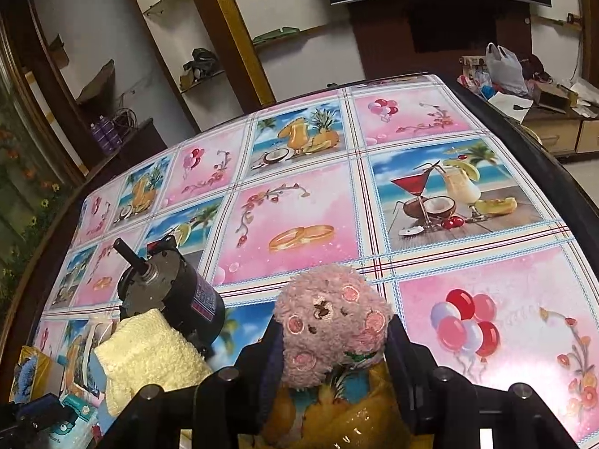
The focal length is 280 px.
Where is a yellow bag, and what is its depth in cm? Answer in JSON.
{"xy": [339, 435], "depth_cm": 9.7}
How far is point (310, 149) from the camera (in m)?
0.305
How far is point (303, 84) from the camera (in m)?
1.239
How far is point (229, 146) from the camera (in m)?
0.358
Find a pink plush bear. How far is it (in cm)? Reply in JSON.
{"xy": [332, 328], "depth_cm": 10.2}
